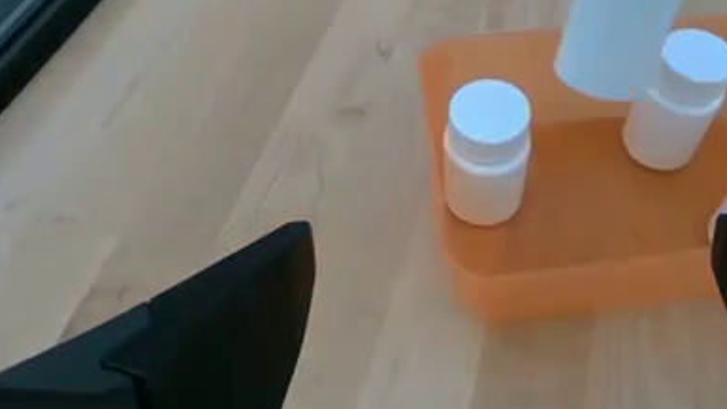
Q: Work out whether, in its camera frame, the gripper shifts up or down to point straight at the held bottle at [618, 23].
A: up
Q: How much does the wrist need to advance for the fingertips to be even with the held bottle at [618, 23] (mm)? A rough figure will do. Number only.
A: 120
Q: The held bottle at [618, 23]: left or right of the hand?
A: right
